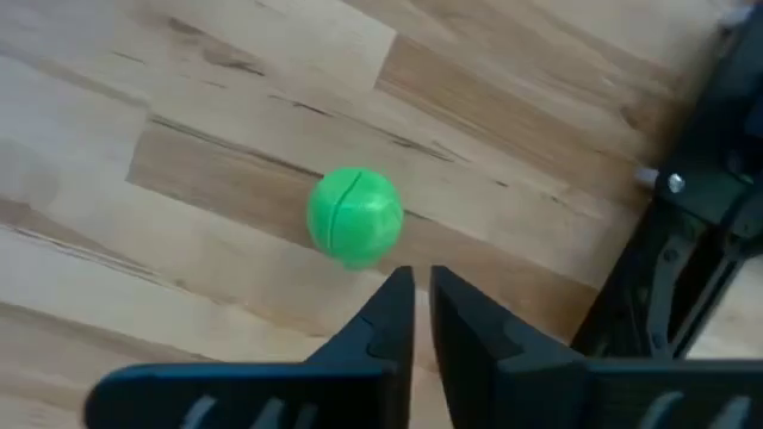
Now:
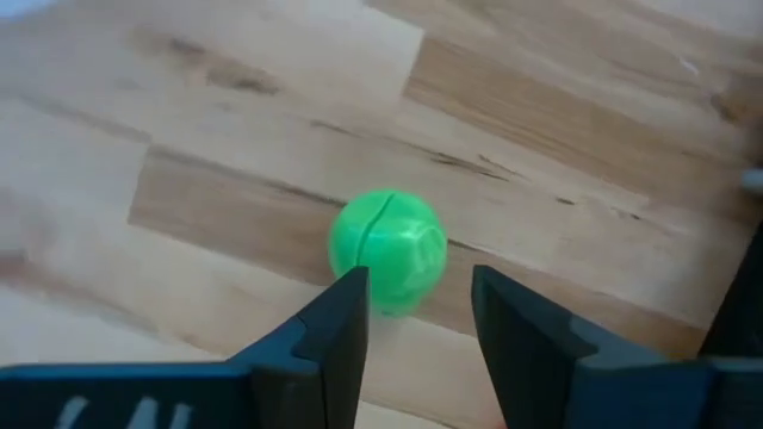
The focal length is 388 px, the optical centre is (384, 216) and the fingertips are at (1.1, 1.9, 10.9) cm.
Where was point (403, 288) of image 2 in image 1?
[365, 249]
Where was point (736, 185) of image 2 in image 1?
[633, 179]
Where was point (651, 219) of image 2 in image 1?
[566, 202]
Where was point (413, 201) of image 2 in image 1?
[377, 178]
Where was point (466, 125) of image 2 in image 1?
[426, 115]
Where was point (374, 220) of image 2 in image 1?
[345, 193]
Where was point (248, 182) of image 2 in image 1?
[236, 151]
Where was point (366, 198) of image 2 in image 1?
[340, 173]
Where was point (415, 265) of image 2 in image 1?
[376, 231]
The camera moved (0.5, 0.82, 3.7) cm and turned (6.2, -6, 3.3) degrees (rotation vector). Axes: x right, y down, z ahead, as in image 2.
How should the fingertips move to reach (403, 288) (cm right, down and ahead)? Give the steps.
Match in image 1: (365, 249)
Lens distortion: small
Without the rotation = (365, 249) rotated by (-6.2, 6, -3.3) degrees = (409, 292)
Parallax in x = 409 - 403 = 6 px, too small to triangulate
Depth by eye ~ 15.1 cm
Right of the camera = (x - centre x) * depth / focal length = (403 - 384) * 15.1 / 388 = 0.7 cm
Down from the camera = (y - centre y) * depth / focal length = (288 - 216) * 15.1 / 388 = 2.8 cm
Offset = (right, down, depth) - fingertips = (0.7, 2.8, 15.1) - (1.1, 1.9, 10.9) = (-0.4, 0.9, 4.2) cm
Between the fingers? no
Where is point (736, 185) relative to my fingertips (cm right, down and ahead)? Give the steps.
Match in image 1: (633, 179)
Lens distortion: small
Without the rotation = (633, 179) rotated by (-6.2, 6, -3.3) degrees = (691, 203)
Parallax in x = 691 - 736 = -45 px
Pixels from centre = 691 - 384 = 307 px
Depth = (focal length * move right - pixels from centre * move ahead) / parallax = (388 * 0.5 - 307 * 3.7) / (-45) = (194 - 1135.9) / (-45) = -941.9 / (-45) = 20.9 cm
Right of the camera ~ 19.2 cm
Down from the camera ~ -1.7 cm
Offset = (right, down, depth) - fingertips = (19.2, -1.7, 20.9) - (1.1, 1.9, 10.9) = (18.1, -3.6, 10.0) cm
Between the fingers? no
